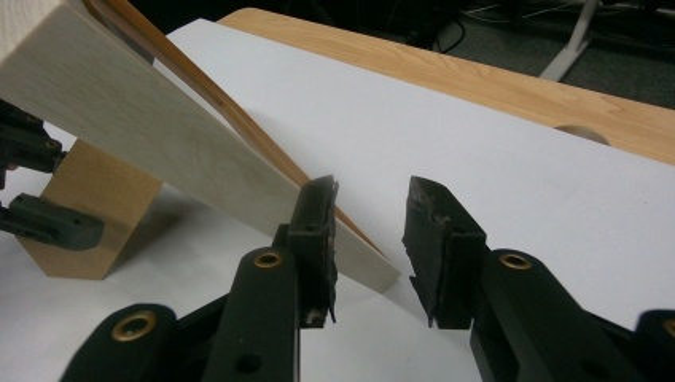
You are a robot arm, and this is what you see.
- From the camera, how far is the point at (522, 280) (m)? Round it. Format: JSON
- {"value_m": 0.06}
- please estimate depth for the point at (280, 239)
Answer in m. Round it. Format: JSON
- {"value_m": 0.08}
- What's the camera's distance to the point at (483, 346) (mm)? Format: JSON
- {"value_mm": 69}
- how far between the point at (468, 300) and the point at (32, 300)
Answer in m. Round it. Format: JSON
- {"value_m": 0.30}
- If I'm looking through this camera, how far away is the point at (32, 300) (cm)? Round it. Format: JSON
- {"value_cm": 25}
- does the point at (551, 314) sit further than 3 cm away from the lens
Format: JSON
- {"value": true}
